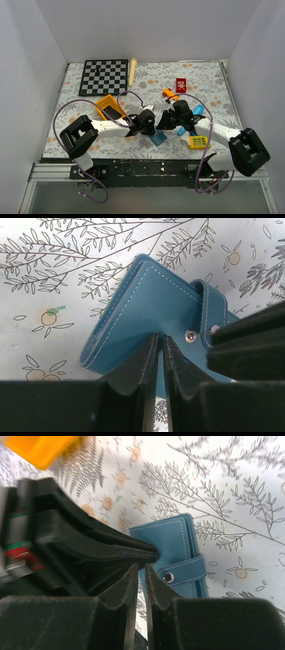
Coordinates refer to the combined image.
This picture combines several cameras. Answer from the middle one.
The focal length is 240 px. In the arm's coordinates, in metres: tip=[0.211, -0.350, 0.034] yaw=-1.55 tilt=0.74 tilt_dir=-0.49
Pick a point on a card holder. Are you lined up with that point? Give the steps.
Card holder: at (149, 299)
Going straight down, the gripper lands at: (159, 340)
Gap right in the picture ≈ -0.005 m
Gap up in the picture ≈ 0.025 m
Picture right, in the arm's axes = (cos(yaw), sin(yaw)) = (cos(-1.55), sin(-1.55)) = (0.021, -1.000)
Picture up, in the arm's axes = (-sin(yaw), cos(yaw)) = (1.000, 0.021)
Move = gap right * picture right + gap up * picture up = -0.005 * (0.021, -1.000) + 0.025 * (1.000, 0.021) = (0.025, 0.006) m
New position = tip + move = (0.211, -0.350) + (0.025, 0.006) = (0.236, -0.344) m
Distance to move = sqrt(0.025^2 + 0.006^2) = 0.026 m
Lined up (within 0.02 m)? 0.026 >= 0.02, so no
